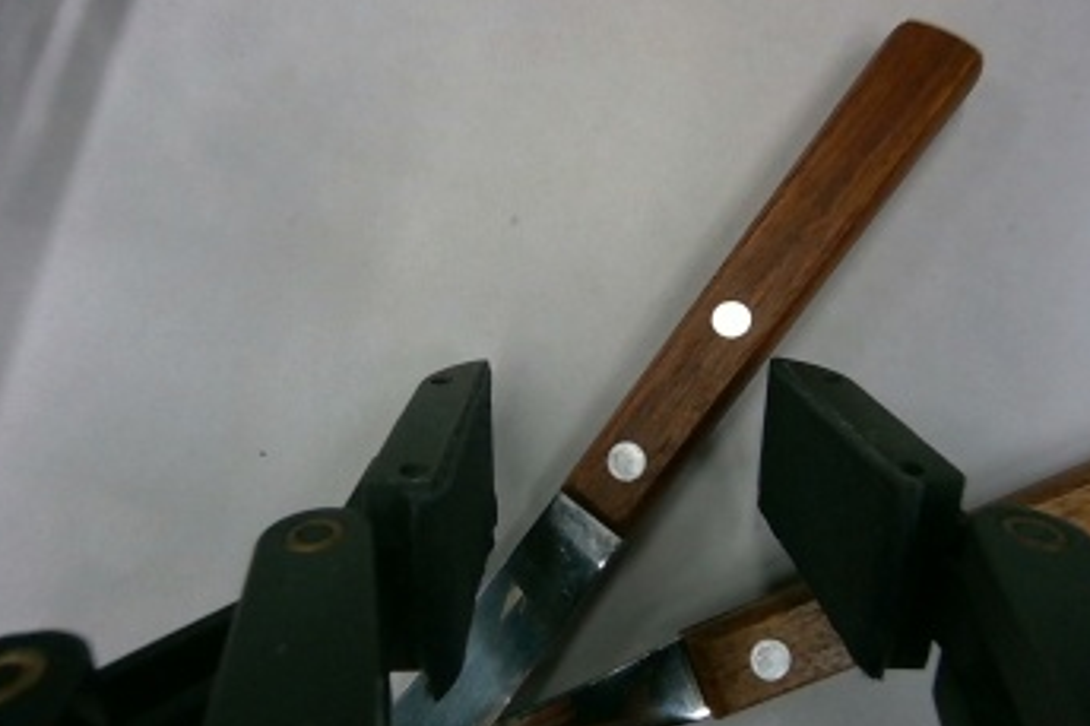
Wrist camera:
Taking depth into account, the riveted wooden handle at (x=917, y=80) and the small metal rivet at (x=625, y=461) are 8cm apart.
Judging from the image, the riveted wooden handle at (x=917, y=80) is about 10cm long.
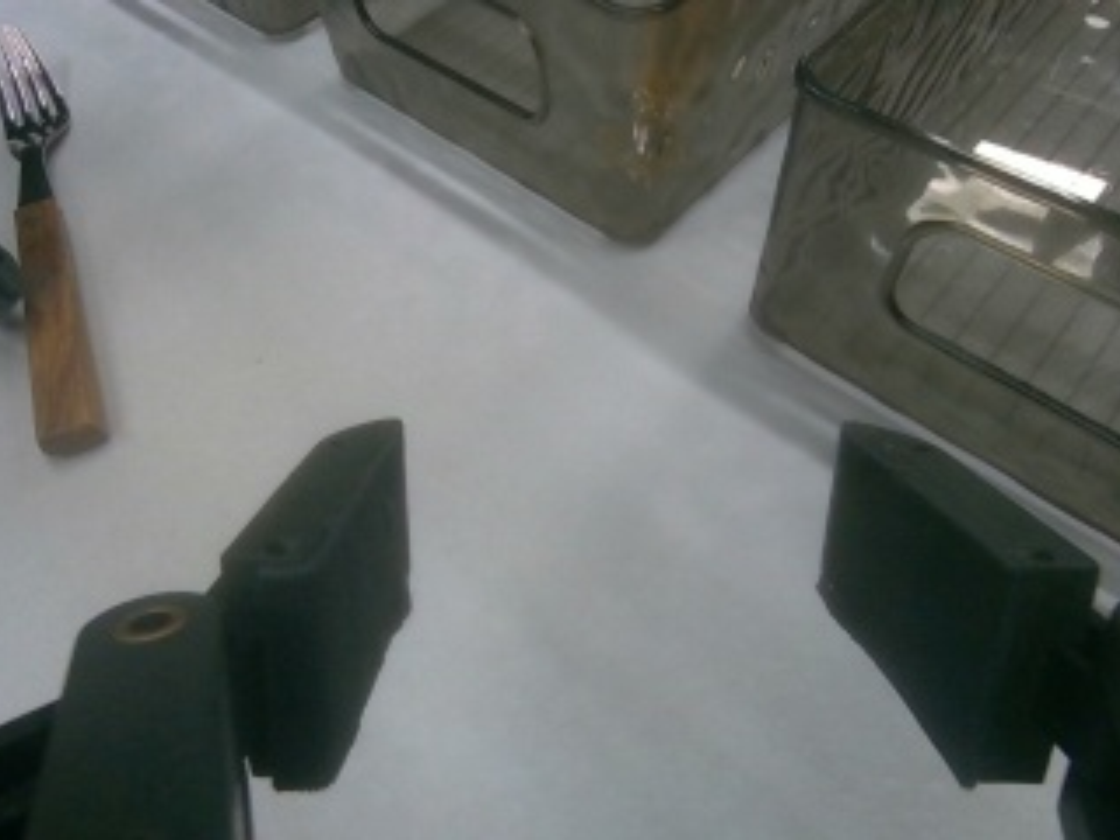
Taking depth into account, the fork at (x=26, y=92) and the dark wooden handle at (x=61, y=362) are 15cm apart.
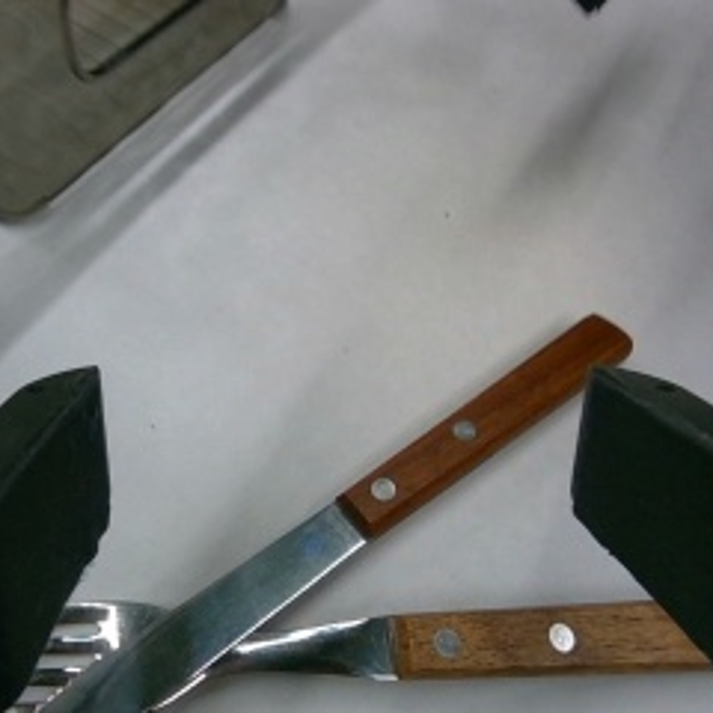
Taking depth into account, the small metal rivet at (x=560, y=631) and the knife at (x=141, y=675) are 9cm apart.
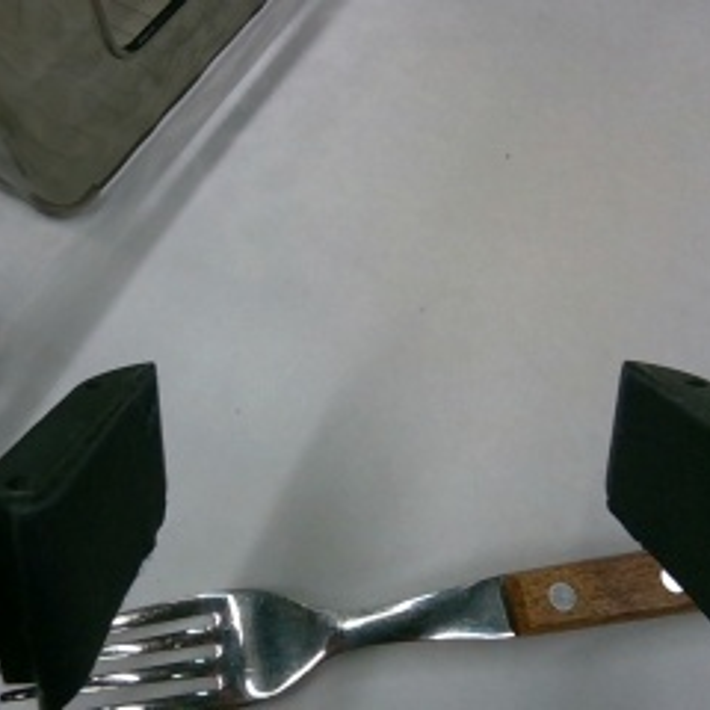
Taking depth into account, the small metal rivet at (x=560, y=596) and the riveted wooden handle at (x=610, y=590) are 1cm apart.
